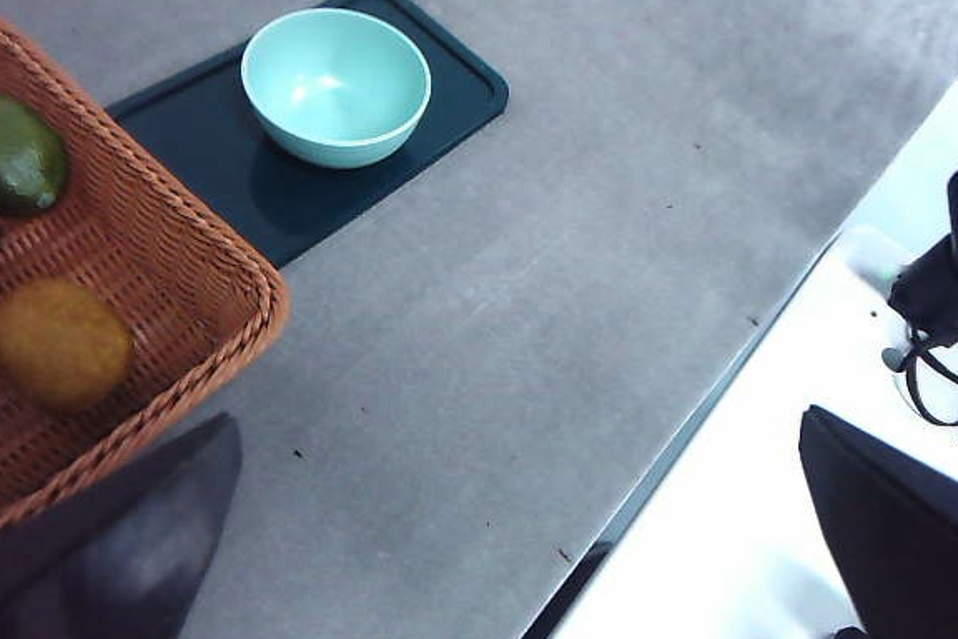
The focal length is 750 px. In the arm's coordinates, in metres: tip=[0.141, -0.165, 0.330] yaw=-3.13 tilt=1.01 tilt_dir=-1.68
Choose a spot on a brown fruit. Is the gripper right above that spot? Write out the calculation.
Brown fruit: pixel (57, 340)
Going straight down, the gripper lands: below the image
Error right in the image ≈ -0.185 m
Error up in the image ≈ 0.134 m
Image right, in the arm's axes = (cos(yaw), sin(yaw)) = (cos(-3.13), sin(-3.13)) = (-1.000, -0.012)
Image up, in the arm's axes = (-sin(yaw), cos(yaw)) = (0.012, -1.000)
Move = error right · image right + error up · image up = -0.185 · (-1.000, -0.012) + 0.134 · (0.012, -1.000) = (0.187, -0.132) m
Target = tip + move = (0.141, -0.165) + (0.187, -0.132) = (0.328, -0.297) m
Distance to move = √(0.187² + (-0.132)²) = 0.229 m
Lined up (within 0.02 m)? 0.229 ≥ 0.02, so no
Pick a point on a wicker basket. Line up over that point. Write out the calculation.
Wicker basket: pixel (202, 302)
Going straight down, the gripper lands: below the image
Error right in the image ≈ -0.135 m
Error up in the image ≈ 0.183 m
Image right, in the arm's axes = (cos(yaw), sin(yaw)) = (cos(-3.13), sin(-3.13)) = (-1.000, -0.012)
Image up, in the arm's axes = (-sin(yaw), cos(yaw)) = (0.012, -1.000)
Move = error right · image right + error up · image up = -0.135 · (-1.000, -0.012) + 0.183 · (0.012, -1.000) = (0.137, -0.181) m
Target = tip + move = (0.141, -0.165) + (0.137, -0.181) = (0.278, -0.346) m
Distance to move = √(0.137² + (-0.181)²) = 0.227 m
Lined up before the move (within 0.02 m)? 0.227 ≥ 0.02, so no
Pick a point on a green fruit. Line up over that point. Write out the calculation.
Green fruit: pixel (20, 152)
Going straight down, the gripper lands: below the image
Error right in the image ≈ -0.236 m
Error up in the image ≈ 0.238 m
Image right, in the arm's axes = (cos(yaw), sin(yaw)) = (cos(-3.13), sin(-3.13)) = (-1.000, -0.012)
Image up, in the arm's axes = (-sin(yaw), cos(yaw)) = (0.012, -1.000)
Move = error right · image right + error up · image up = -0.236 · (-1.000, -0.012) + 0.238 · (0.012, -1.000) = (0.239, -0.235) m
Target = tip + move = (0.141, -0.165) + (0.239, -0.235) = (0.380, -0.400) m
Distance to move = √(0.239² + (-0.235)²) = 0.335 m
Lined up before the move (within 0.02 m)? 0.335 ≥ 0.02, so no
